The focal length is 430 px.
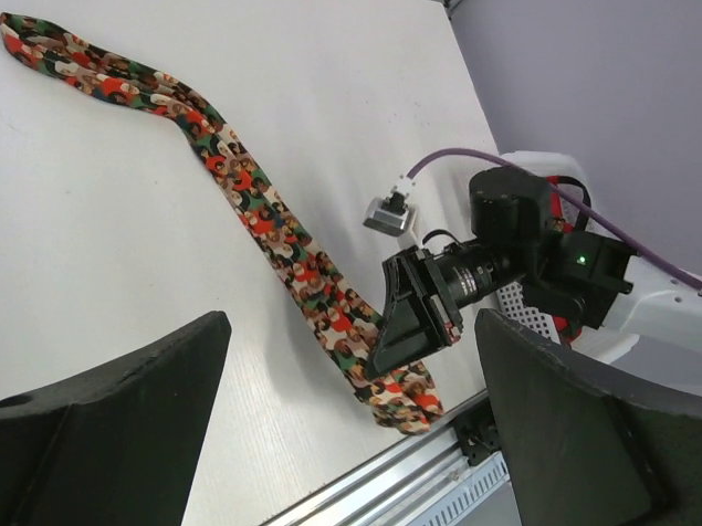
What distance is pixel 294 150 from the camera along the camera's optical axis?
57.2 cm

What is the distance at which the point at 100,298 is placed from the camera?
406 millimetres

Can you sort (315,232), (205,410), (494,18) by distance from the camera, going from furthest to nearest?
(494,18) → (315,232) → (205,410)

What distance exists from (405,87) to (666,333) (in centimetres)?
53.9

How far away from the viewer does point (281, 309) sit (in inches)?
19.75

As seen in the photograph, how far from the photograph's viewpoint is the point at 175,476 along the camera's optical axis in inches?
4.17

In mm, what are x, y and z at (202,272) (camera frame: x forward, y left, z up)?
(465, 158, -10)

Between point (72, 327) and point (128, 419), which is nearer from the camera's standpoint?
point (128, 419)

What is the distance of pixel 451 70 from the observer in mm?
813

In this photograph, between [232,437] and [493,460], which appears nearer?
[232,437]

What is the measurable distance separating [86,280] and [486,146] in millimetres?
685

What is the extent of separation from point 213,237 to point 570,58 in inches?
27.24

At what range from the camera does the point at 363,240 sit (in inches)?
23.35

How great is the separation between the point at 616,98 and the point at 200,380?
0.827 meters

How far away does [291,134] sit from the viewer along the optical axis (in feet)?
1.893

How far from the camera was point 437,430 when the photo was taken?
0.577 m

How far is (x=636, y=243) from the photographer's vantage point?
38.0cm

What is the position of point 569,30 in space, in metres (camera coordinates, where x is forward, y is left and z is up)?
(0.751, -0.382, 0.406)

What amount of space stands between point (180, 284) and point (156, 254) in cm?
3.9

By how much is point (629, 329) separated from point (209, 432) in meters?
0.403

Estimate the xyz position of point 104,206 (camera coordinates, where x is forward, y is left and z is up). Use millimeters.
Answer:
(431, 245, 56)

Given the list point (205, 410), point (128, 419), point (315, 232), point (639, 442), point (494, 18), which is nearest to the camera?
point (639, 442)

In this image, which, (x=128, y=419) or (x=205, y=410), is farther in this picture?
(x=205, y=410)
